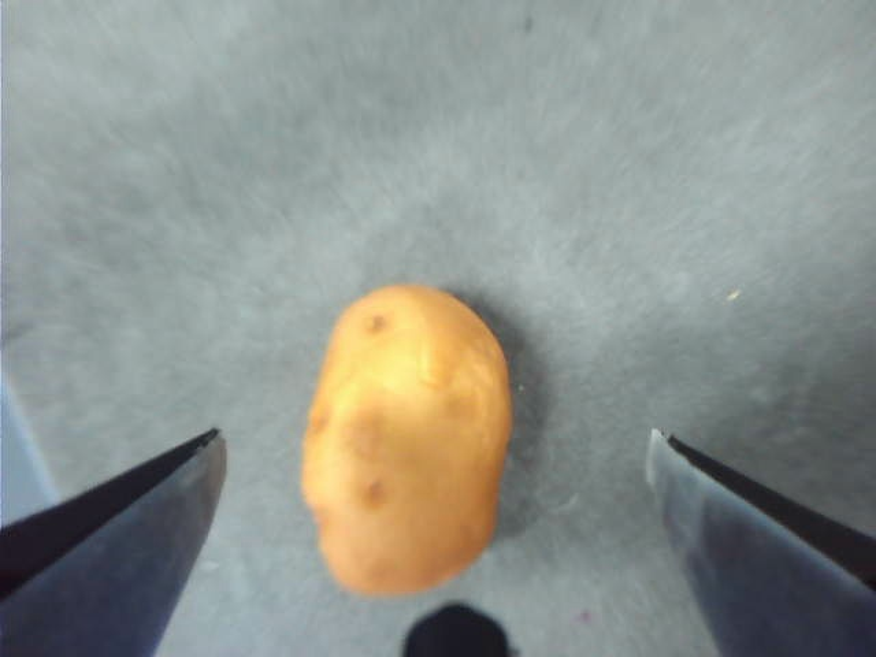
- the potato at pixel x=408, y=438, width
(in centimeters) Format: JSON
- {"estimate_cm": 6.1}
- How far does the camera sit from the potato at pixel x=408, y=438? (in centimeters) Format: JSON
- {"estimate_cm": 17.3}
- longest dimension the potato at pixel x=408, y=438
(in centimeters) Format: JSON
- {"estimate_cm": 9.3}
